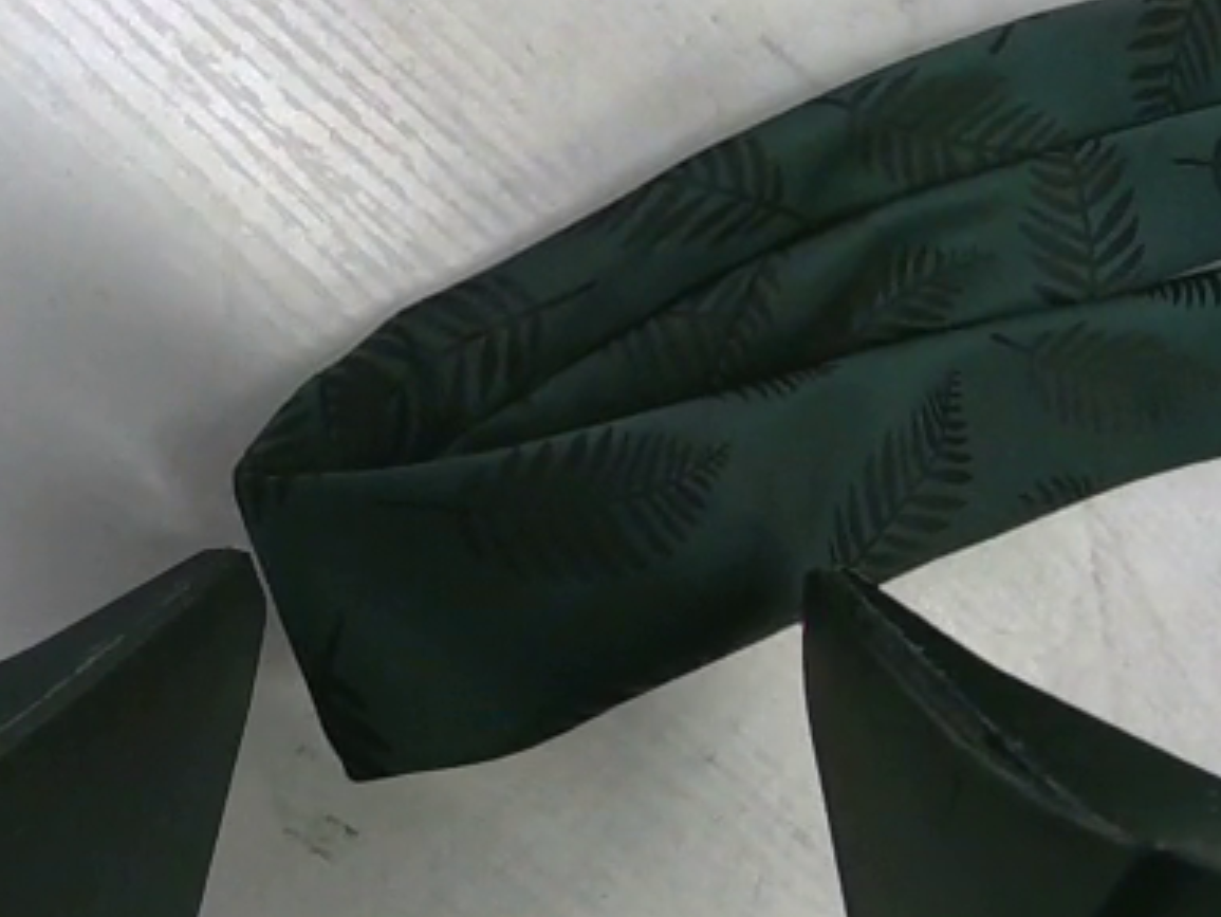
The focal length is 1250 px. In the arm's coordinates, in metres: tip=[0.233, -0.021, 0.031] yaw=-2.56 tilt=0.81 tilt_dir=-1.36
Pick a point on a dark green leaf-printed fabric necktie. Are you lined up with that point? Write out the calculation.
Dark green leaf-printed fabric necktie: pixel (1105, 242)
Where the gripper would land, going straight down: (525, 589)
Offset right in the picture ≈ 0.091 m
Offset up in the picture ≈ 0.042 m
Picture right, in the arm's axes = (cos(yaw), sin(yaw)) = (cos(-2.56), sin(-2.56)) = (-0.836, -0.549)
Picture up, in the arm's axes = (-sin(yaw), cos(yaw)) = (0.549, -0.836)
Move = offset right · picture right + offset up · picture up = 0.091 · (-0.836, -0.549) + 0.042 · (0.549, -0.836) = (-0.053, -0.085) m
Goal = tip + move = (0.233, -0.021) + (-0.053, -0.085) = (0.180, -0.106) m
Distance to move = √((-0.053)² + (-0.085)²) = 0.100 m
Lined up (within 0.02 m)? 0.100 ≥ 0.02, so no
